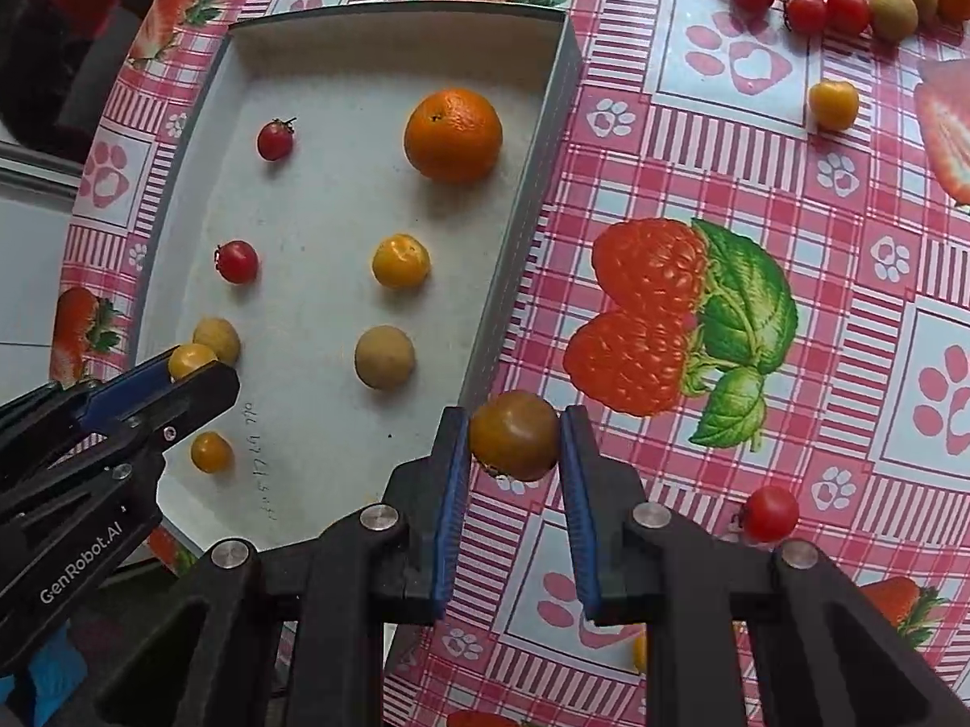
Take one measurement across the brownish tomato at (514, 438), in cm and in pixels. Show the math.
Physical size ≈ 2.1 cm
Endpoints: (514, 390), (514, 480)
Size in the image = 480 - 390 = 90 px
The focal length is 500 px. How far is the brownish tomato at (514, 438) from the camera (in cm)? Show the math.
Distance = focal length · physical size / size in the image = 500 · 2.1 / 90 = 11.7 cm
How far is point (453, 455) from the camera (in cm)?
9.7
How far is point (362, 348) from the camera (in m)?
0.188
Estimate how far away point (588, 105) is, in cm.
19.7
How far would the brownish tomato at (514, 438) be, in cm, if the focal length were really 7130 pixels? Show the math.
Distance = focal length · physical size / size in the image = 7130 · 2.1 / 90 = 166.4 cm
